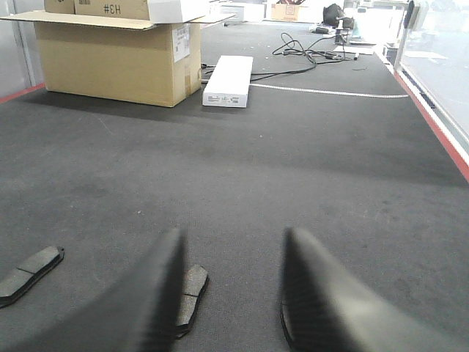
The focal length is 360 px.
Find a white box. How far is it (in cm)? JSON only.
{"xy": [163, 11], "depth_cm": 92.4}
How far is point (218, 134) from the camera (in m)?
0.934
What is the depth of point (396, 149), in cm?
88.1
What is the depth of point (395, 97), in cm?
126.5
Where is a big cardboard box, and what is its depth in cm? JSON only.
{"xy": [150, 66], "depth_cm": 105.8}
